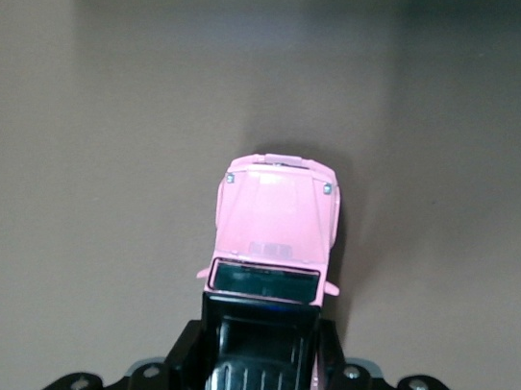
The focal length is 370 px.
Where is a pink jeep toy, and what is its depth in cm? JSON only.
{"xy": [278, 201], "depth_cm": 15.3}
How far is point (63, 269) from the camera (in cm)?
21.0
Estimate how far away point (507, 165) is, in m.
0.158
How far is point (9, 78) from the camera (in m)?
0.196
